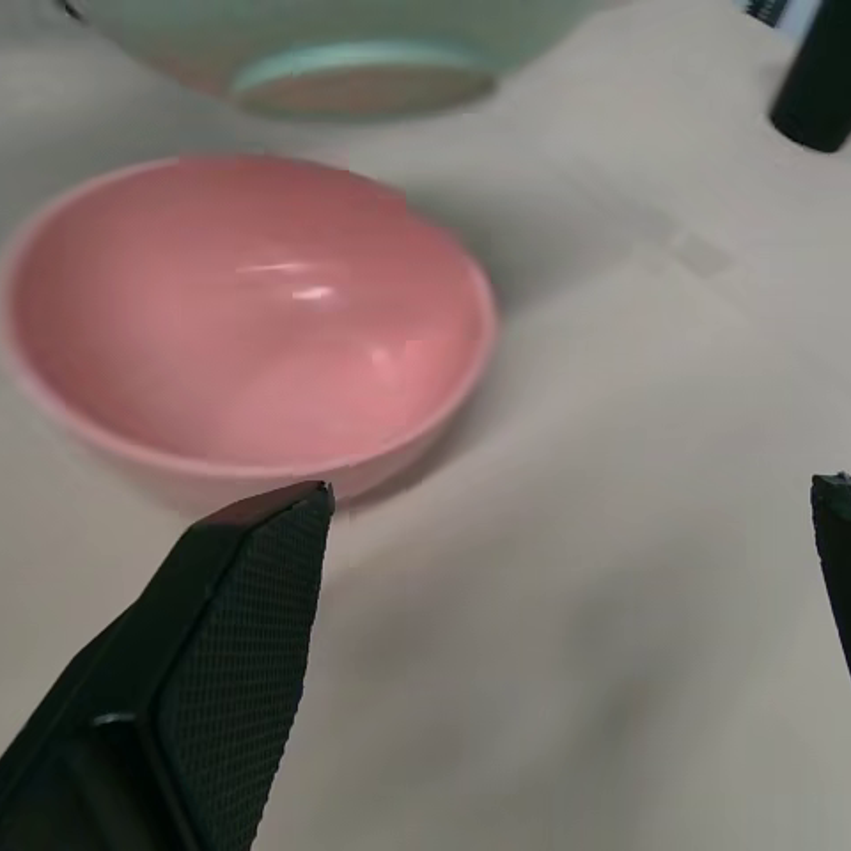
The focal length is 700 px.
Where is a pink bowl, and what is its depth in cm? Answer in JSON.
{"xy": [245, 327], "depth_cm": 25.6}
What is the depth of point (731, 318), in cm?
34.7
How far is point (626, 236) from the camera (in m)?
0.369
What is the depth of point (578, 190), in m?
0.385
